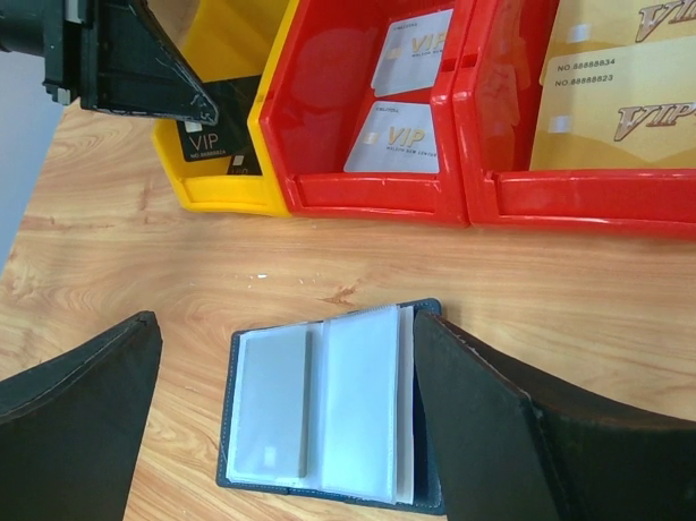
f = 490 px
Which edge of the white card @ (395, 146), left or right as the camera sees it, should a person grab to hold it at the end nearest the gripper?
left
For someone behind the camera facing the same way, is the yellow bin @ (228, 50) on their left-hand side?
yes
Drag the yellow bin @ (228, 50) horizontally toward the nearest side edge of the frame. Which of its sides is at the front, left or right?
left
